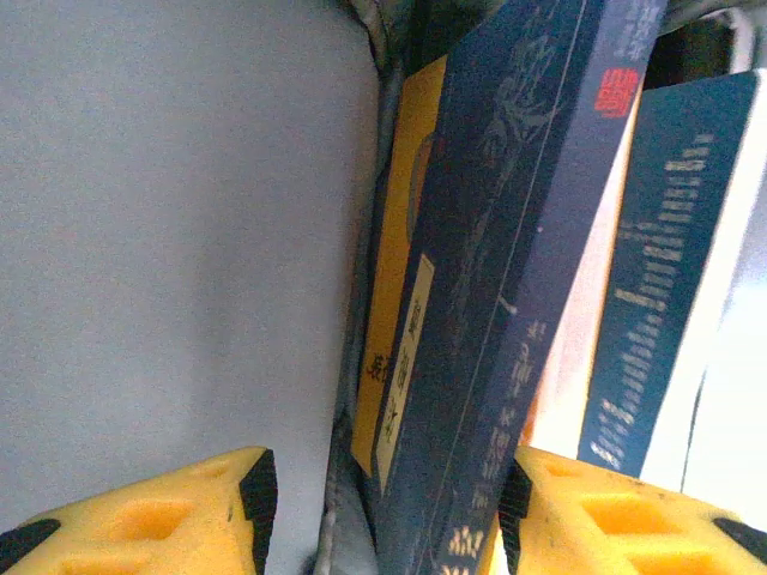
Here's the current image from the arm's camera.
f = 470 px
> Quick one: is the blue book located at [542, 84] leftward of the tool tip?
No.
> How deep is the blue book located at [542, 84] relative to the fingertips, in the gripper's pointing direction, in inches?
About 0.6 in.
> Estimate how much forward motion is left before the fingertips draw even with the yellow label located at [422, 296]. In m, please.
About 0.045 m.
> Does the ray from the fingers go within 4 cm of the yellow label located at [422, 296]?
Yes.
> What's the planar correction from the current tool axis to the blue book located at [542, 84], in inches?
Right 1.0 in / up 2.7 in.
